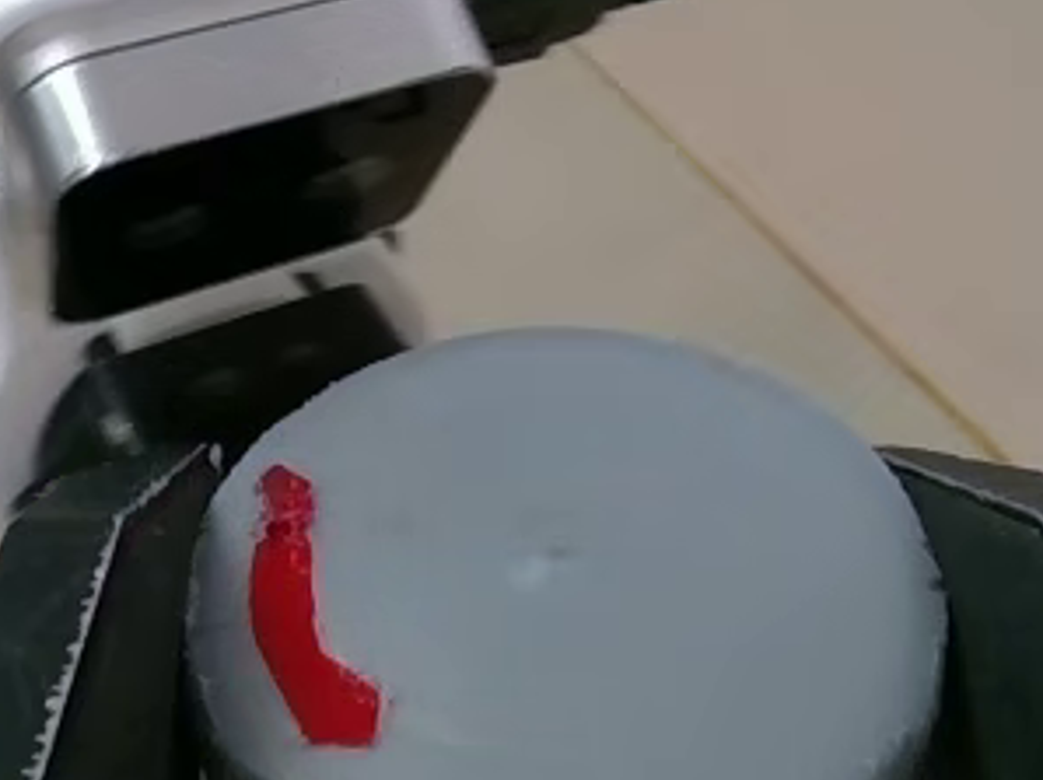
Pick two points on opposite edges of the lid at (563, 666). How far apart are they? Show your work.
Real size ≈ 4.4 cm
Endpoints: (194, 666), (939, 666)
Size in the image = 939 − 194 = 745 px
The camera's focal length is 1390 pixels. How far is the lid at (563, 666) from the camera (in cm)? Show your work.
Distance = focal length × real size ÷ size in the image = 1390 × 4.4 ÷ 745 = 8.2 cm
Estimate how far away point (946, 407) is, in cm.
35.6
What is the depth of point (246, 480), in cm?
9.2
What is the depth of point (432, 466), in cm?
9.1
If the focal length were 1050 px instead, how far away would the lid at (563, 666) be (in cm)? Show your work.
Distance = focal length × real size ÷ size in the image = 1050 × 4.4 ÷ 745 = 6.2 cm
